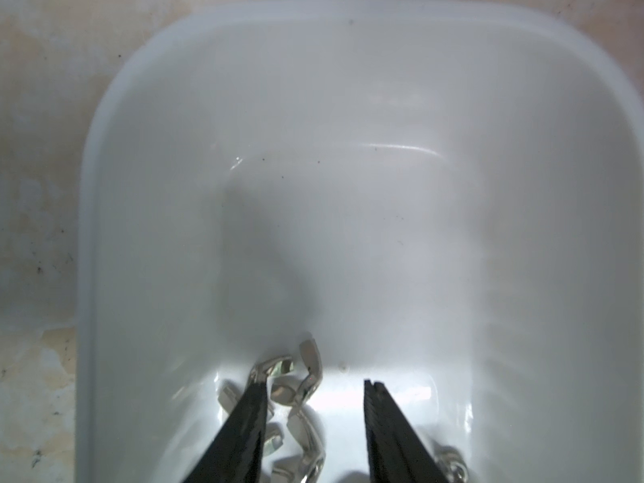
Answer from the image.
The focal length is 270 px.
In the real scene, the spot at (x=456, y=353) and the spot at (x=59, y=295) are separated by 205 mm, point to point.
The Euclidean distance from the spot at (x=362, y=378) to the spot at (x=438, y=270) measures 64 mm.
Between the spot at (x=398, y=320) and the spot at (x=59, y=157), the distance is 192 mm.
